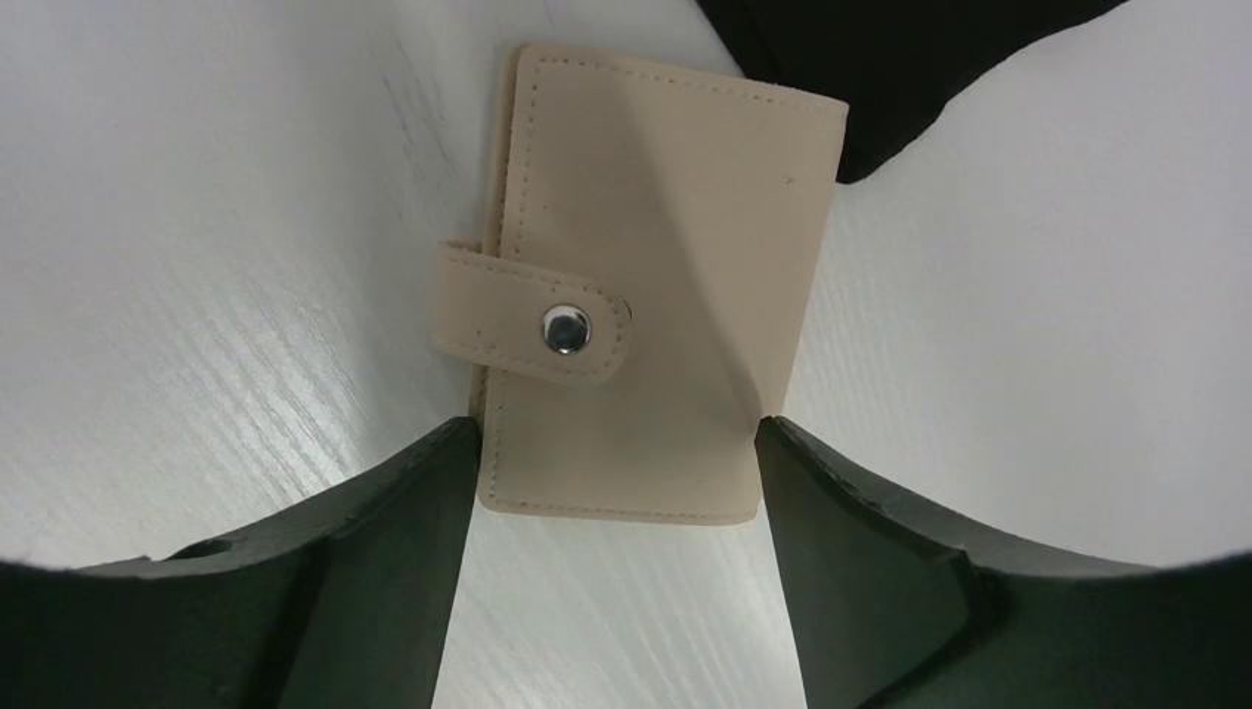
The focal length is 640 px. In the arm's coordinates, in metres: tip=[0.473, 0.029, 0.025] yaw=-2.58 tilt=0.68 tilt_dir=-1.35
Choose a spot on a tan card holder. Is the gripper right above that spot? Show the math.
Tan card holder: at (650, 247)
Spot straight below the gripper: (615, 428)
Offset right in the picture ~ 0.006 m
Offset up in the picture ~ 0.042 m
Picture right, in the arm's axes = (cos(yaw), sin(yaw)) = (cos(-2.58), sin(-2.58)) = (-0.846, -0.533)
Picture up, in the arm's axes = (-sin(yaw), cos(yaw)) = (0.533, -0.846)
Move = offset right * picture right + offset up * picture up = 0.006 * (-0.846, -0.533) + 0.042 * (0.533, -0.846) = (0.017, -0.039) m
Goal = tip + move = (0.473, 0.029) + (0.017, -0.039) = (0.490, -0.010) m
Distance to move = sqrt(0.017**2 + (-0.039)**2) = 0.043 m
Lined up (within 0.02 m)? 0.043 >= 0.02, so no
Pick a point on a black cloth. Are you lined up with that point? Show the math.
Black cloth: at (889, 55)
Spot straight below the gripper: (615, 428)
Offset right in the picture ~ 0.066 m
Offset up in the picture ~ 0.085 m
Picture right, in the arm's axes = (cos(yaw), sin(yaw)) = (cos(-2.58), sin(-2.58)) = (-0.846, -0.533)
Picture up, in the arm's axes = (-sin(yaw), cos(yaw)) = (0.533, -0.846)
Move = offset right * picture right + offset up * picture up = 0.066 * (-0.846, -0.533) + 0.085 * (0.533, -0.846) = (-0.011, -0.107) m
Goal = tip + move = (0.473, 0.029) + (-0.011, -0.107) = (0.462, -0.078) m
Distance to move = sqrt((-0.011)**2 + (-0.107)**2) = 0.108 m
Lined up (within 0.02 m)? 0.108 >= 0.02, so no
